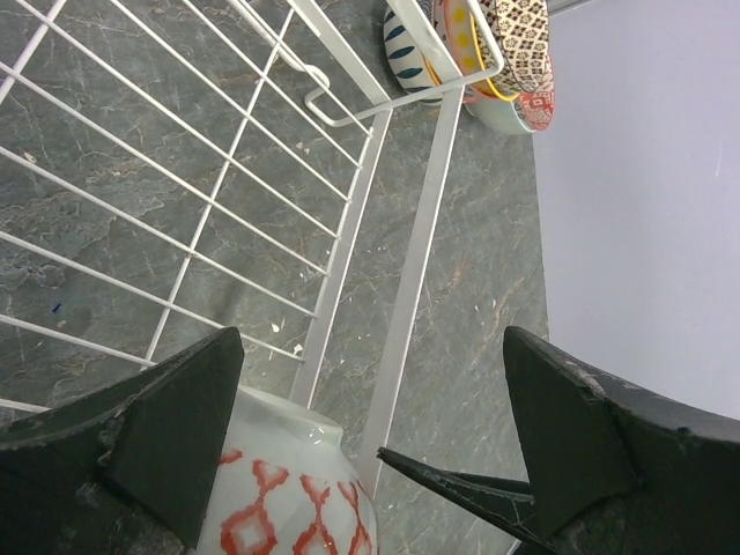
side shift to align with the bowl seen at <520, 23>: Right: 0.11 meters
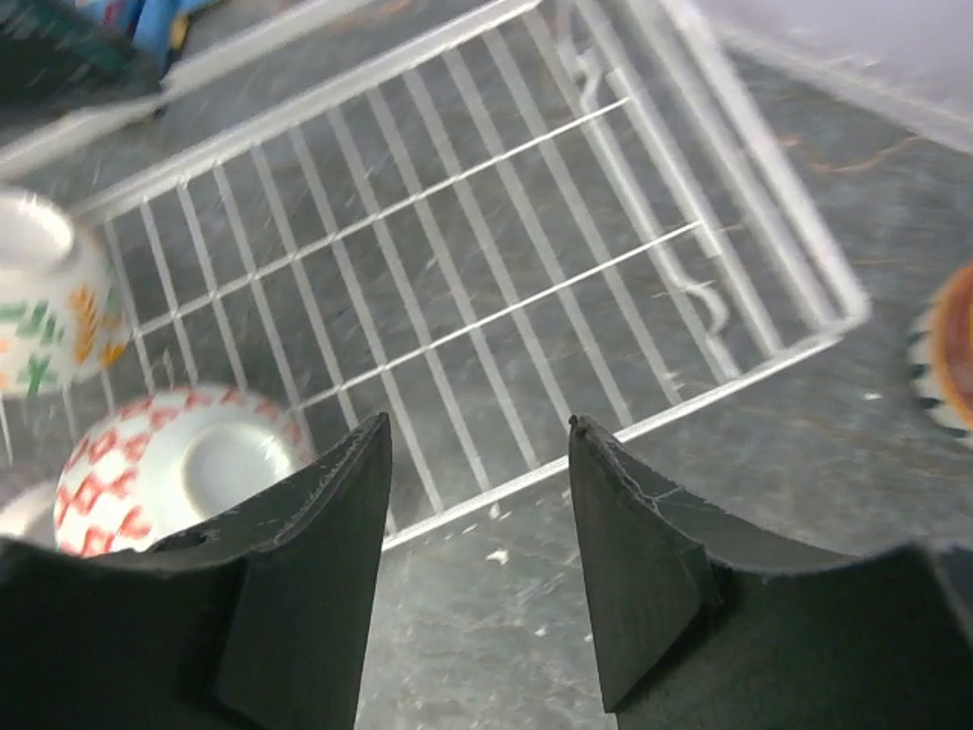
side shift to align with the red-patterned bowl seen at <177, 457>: Left: 0.12 meters
